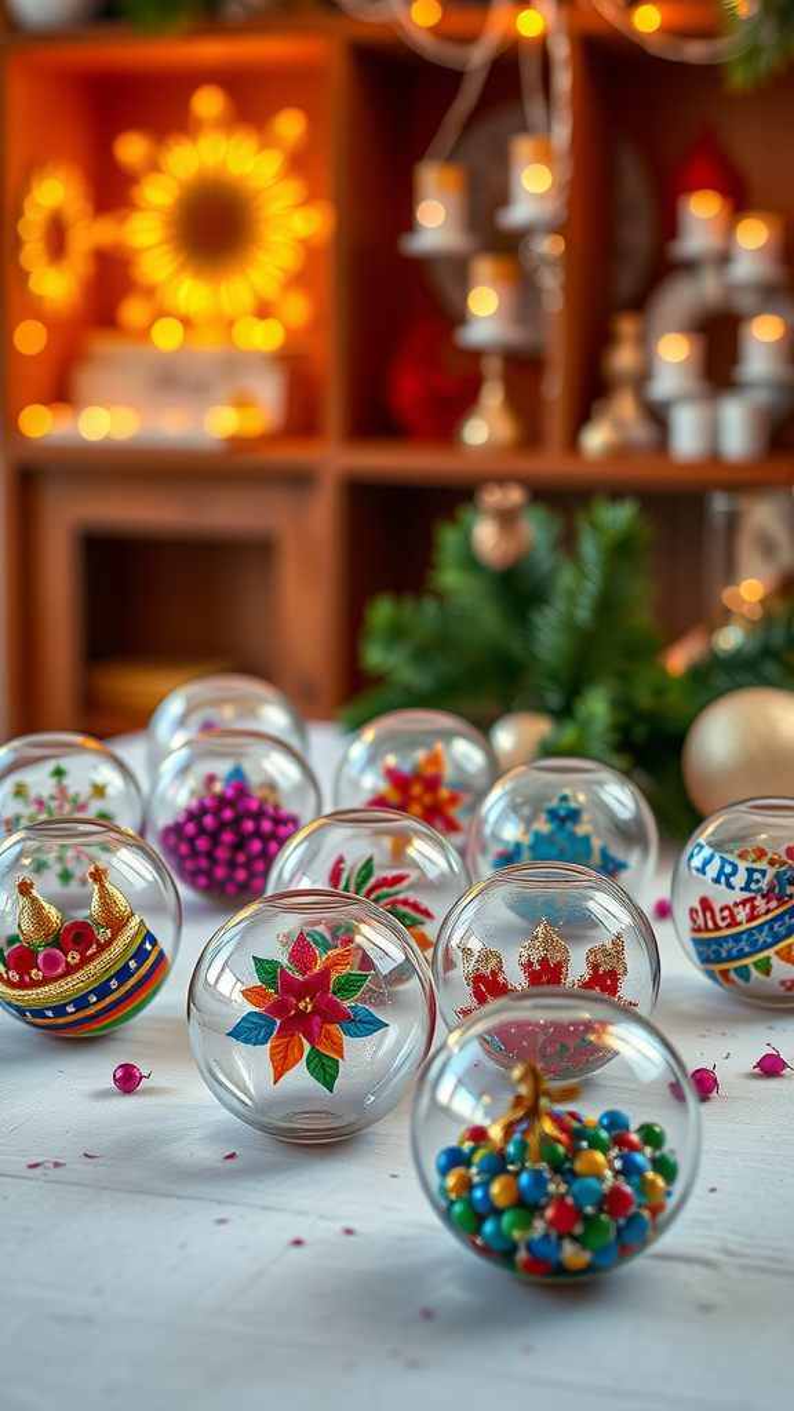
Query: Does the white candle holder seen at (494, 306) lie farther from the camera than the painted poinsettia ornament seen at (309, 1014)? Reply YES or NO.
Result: YES.
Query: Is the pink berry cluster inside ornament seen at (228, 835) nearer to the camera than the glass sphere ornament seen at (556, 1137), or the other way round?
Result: The glass sphere ornament.
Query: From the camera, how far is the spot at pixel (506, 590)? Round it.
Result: 123 centimetres.
